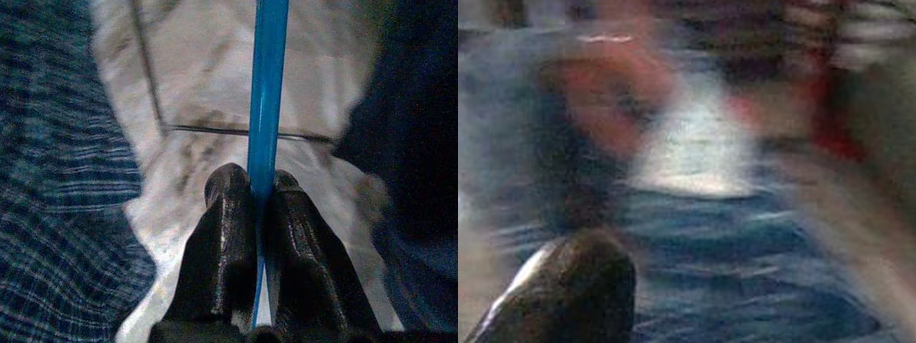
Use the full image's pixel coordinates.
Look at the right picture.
estimated depth of the spot at pixel (516, 296): 8 cm
the spot at pixel (520, 332) depth estimate: 7 cm
distance from camera to the spot at pixel (589, 263): 9 cm
estimated depth of the spot at pixel (523, 328): 7 cm
line length the spot at pixel (534, 335) to the spot at pixel (589, 263): 2 cm
the spot at pixel (523, 328) ↔ the spot at pixel (584, 337) distance: 1 cm
